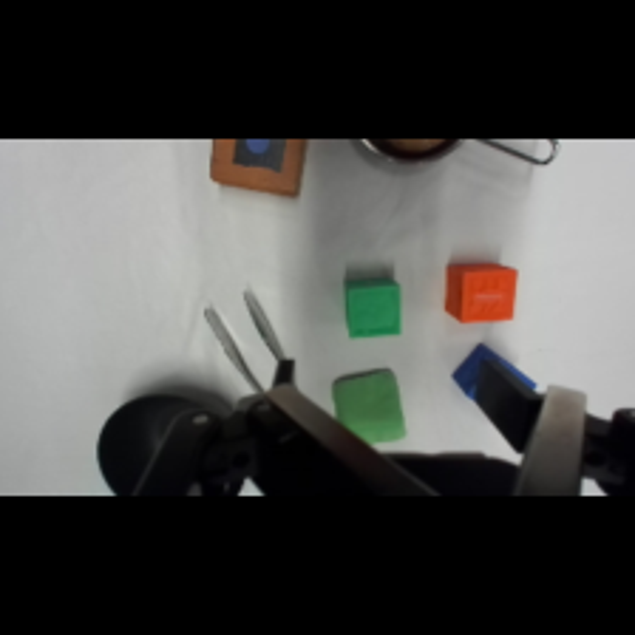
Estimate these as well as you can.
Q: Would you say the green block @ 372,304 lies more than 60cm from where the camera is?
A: nope
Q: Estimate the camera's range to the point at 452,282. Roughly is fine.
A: 39cm
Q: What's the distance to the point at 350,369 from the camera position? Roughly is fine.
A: 44cm
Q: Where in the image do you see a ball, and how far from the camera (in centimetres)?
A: can't see any ball
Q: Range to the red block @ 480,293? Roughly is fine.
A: 36cm
